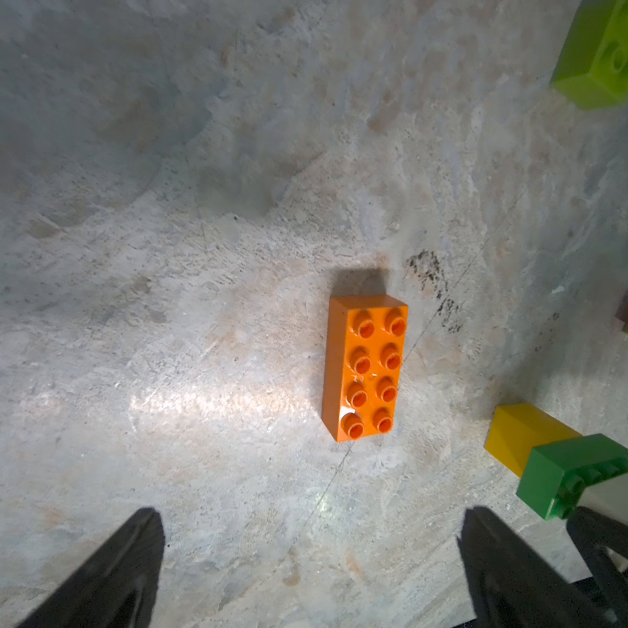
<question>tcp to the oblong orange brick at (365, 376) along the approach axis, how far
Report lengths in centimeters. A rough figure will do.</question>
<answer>7</answer>
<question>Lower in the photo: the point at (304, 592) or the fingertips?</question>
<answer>The point at (304, 592)</answer>
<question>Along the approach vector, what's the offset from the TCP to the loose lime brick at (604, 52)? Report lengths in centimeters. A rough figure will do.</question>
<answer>13</answer>
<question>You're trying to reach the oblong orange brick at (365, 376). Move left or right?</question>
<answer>right</answer>
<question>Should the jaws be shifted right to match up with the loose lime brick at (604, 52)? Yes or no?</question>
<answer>Yes</answer>
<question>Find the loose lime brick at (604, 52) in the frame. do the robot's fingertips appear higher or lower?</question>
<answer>Lower</answer>
